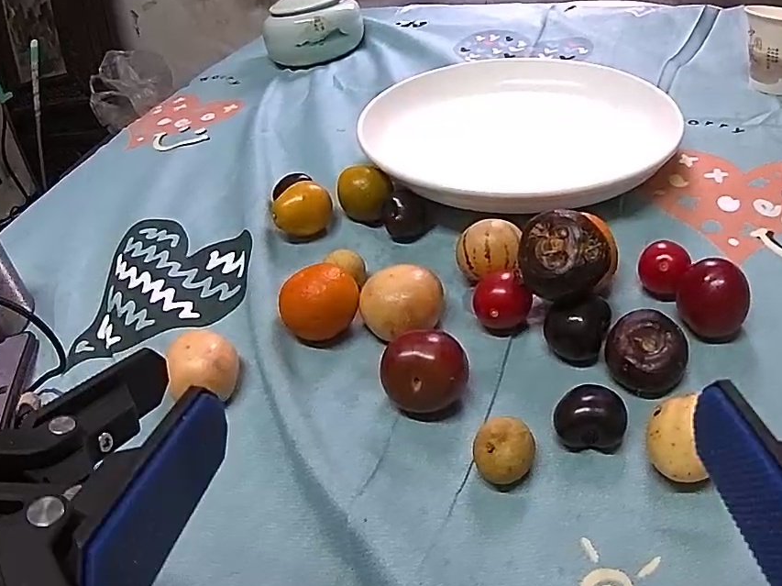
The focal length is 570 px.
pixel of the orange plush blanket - Not in this picture
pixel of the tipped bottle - Tipped bottle not visible
dark red plum position in the image - (423, 372)
pixel of the pale yellow fruit - (673, 441)
small yellow fruit in frame - Yes
